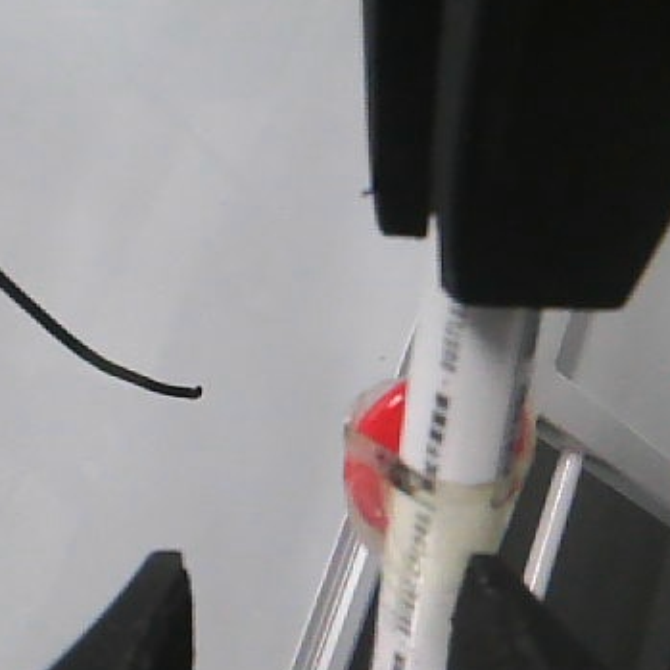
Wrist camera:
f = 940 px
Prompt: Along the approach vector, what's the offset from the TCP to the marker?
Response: roughly 0.006 m

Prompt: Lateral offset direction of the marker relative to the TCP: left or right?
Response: right

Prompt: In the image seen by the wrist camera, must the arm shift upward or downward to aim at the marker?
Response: up

